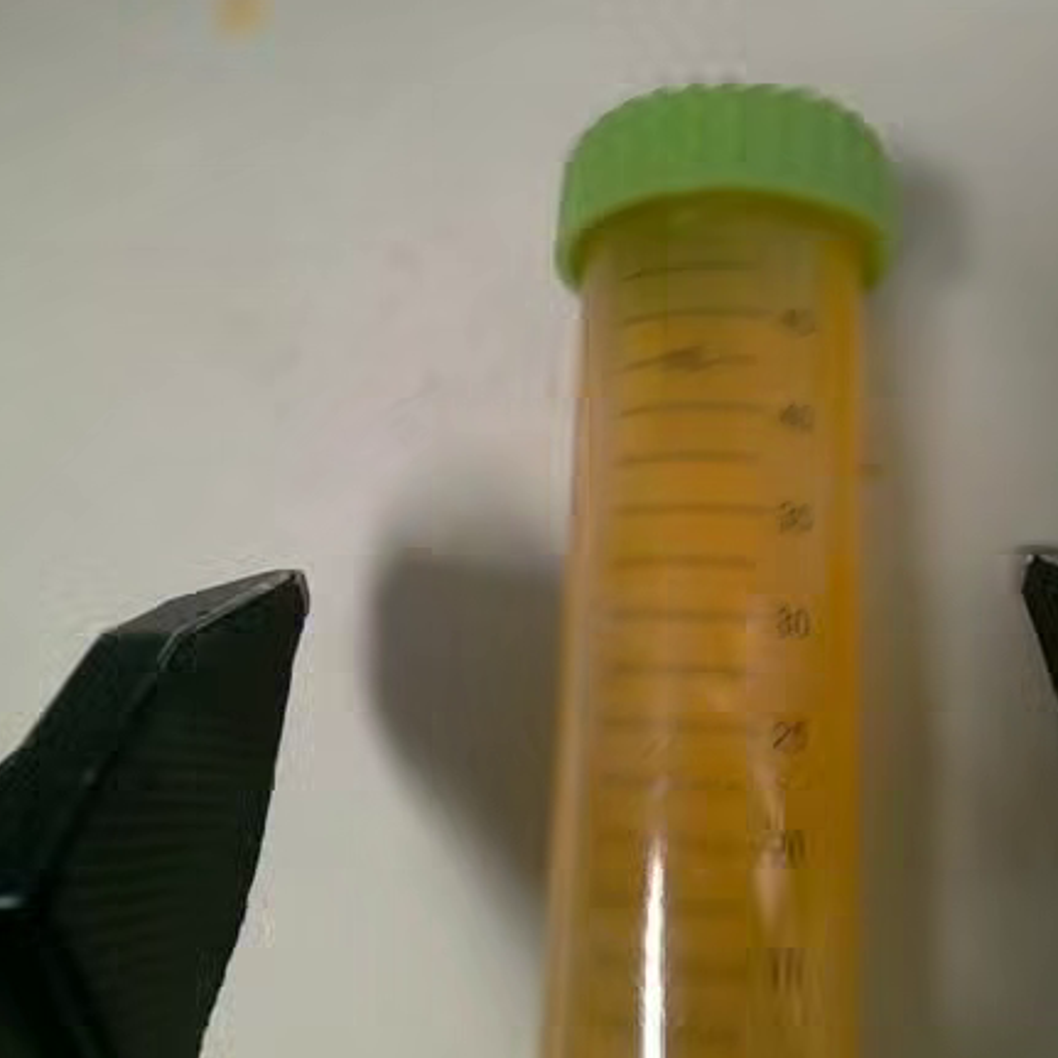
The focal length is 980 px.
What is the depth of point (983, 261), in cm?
11.2
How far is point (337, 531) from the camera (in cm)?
12.3
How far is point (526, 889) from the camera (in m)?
0.11
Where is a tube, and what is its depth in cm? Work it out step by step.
Position in the image: (720, 590)
Edge pixels: (567, 592), (862, 597)
Span in pixels = √((862 - 567)² + (597 - 592)²) = 295 px
Actual span ≈ 2.9 cm
Depth = focal length · actual span / span in pixels = 980 · 2.9 / 295 = 9.6 cm
